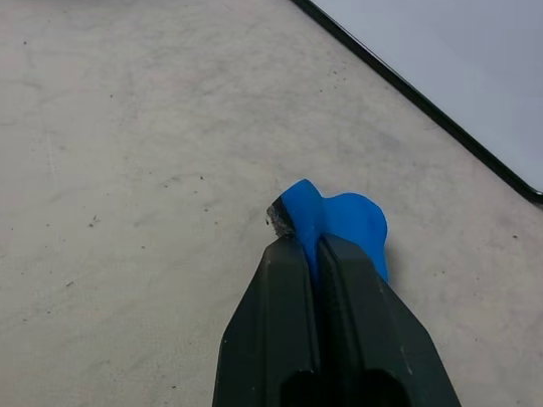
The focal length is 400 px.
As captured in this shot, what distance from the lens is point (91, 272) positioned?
0.362 ft

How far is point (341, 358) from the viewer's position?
2.49 inches

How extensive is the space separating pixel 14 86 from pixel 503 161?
0.194 meters

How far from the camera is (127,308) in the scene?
0.106 meters

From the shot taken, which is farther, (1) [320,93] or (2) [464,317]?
(1) [320,93]

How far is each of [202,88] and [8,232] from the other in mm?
91

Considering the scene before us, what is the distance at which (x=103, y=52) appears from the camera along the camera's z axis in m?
0.168

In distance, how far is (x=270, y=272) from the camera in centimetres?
7.6

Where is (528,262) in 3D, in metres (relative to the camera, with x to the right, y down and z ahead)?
(0.092, 0.021, 0.142)

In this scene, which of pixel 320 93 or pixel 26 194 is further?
pixel 320 93

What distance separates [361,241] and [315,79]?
0.326ft

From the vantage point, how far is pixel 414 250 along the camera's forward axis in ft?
0.444

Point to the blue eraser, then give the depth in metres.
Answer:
[336, 220], 0.109 metres

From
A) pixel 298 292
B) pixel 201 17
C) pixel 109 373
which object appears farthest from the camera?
pixel 201 17

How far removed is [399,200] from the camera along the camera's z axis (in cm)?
14.8

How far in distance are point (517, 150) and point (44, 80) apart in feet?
0.615

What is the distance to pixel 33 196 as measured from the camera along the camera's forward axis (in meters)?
0.121

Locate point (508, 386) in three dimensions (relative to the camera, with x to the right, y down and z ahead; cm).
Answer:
(6.7, 5.2, 11.2)
